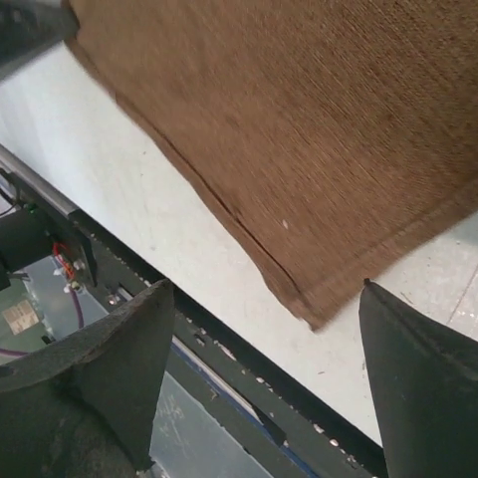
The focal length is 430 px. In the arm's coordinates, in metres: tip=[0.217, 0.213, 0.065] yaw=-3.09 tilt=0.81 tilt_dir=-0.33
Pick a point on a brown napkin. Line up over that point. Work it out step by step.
Brown napkin: at (347, 117)
Where the gripper would land: (352, 228)
Offset right in the picture ~ -0.008 m
Offset up in the picture ~ 0.045 m
Picture right, in the arm's axes = (cos(yaw), sin(yaw)) = (cos(-3.09), sin(-3.09)) = (-0.999, -0.052)
Picture up, in the arm's axes = (-sin(yaw), cos(yaw)) = (0.052, -0.999)
Move = offset right * picture right + offset up * picture up = -0.008 * (-0.999, -0.052) + 0.045 * (0.052, -0.999) = (0.010, -0.045) m
Goal = tip + move = (0.217, 0.213) + (0.010, -0.045) = (0.227, 0.168) m
Length of the move = sqrt(0.010**2 + (-0.045)**2) = 0.046 m
Lined up before moving (within 0.02 m)? 0.046 >= 0.02, so no
